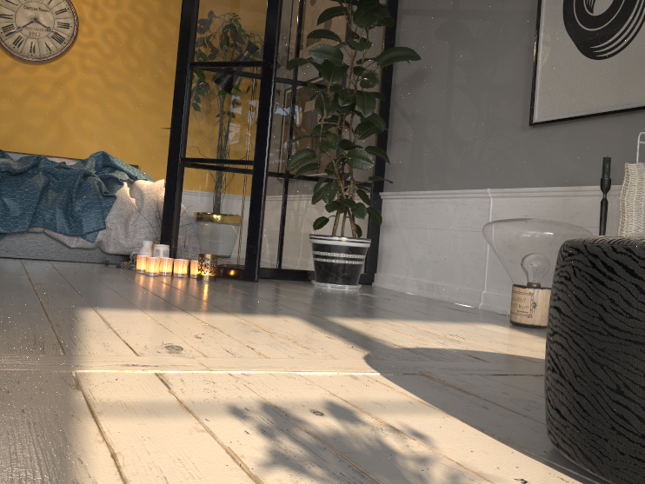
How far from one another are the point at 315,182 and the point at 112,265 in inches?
53.3

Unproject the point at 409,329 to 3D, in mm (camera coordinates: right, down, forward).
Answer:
(302, 302, 2691)

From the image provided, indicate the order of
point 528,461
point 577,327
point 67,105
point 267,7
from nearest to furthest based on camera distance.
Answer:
point 577,327 < point 528,461 < point 267,7 < point 67,105

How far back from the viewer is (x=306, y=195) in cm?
476

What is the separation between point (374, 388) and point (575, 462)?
56 centimetres

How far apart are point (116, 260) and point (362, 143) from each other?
1718 millimetres

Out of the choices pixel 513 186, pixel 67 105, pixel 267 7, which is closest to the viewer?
pixel 513 186

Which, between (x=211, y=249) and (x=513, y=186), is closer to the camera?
(x=513, y=186)

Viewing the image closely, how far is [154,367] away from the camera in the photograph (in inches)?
63.7

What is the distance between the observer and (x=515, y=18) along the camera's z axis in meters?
3.79

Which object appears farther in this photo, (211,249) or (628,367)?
(211,249)

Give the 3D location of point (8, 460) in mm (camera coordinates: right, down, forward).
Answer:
(-389, 269, 959)

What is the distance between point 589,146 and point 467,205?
910mm

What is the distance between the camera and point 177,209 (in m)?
4.40

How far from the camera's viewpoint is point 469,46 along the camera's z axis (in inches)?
163

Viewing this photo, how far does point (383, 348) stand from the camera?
2.20 m

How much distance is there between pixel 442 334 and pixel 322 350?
701 mm

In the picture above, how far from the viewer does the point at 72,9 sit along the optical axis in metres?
6.62

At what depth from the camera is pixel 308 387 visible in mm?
1550

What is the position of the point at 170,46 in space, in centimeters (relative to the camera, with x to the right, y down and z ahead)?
(-141, -181, 701)

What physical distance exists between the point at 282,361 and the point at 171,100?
561cm

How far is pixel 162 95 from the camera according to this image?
23.0 feet

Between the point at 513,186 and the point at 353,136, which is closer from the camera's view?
the point at 513,186
